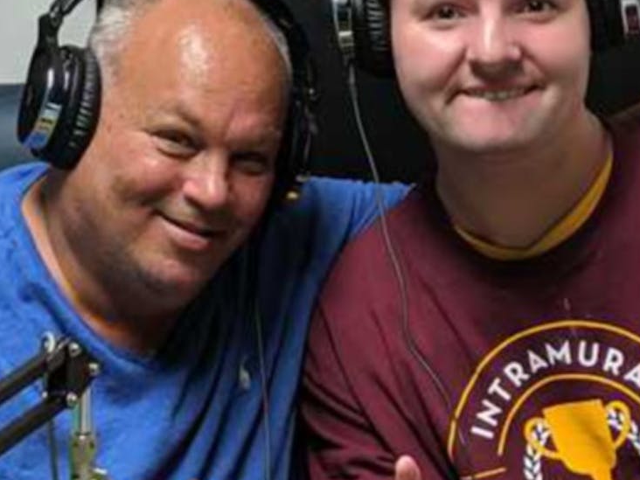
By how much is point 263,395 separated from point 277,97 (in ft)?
0.86

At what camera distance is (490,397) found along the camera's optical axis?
1432mm

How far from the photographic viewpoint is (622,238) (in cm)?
141

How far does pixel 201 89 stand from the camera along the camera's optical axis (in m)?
1.40

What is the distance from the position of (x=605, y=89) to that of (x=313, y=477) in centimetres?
46

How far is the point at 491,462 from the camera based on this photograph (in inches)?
56.3

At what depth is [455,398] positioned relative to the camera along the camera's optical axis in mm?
1442

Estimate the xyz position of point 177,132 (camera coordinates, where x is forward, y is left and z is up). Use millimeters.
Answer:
(1399, 116, 88)

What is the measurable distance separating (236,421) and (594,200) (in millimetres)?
362

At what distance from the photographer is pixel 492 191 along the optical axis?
1428 mm

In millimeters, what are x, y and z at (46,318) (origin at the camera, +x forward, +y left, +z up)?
(1426, 226, -65)

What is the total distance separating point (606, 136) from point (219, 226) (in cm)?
34

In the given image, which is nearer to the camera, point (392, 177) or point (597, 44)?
point (597, 44)

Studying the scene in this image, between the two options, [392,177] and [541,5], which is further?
[392,177]

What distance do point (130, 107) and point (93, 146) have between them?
5cm

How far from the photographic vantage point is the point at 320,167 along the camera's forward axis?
1.69 meters

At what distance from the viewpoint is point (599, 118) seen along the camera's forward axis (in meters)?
1.50

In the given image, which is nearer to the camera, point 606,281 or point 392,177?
point 606,281

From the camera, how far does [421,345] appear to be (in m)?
1.46

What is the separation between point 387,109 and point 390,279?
217 millimetres

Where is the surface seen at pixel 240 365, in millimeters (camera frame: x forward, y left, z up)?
(1510, 69, -110)
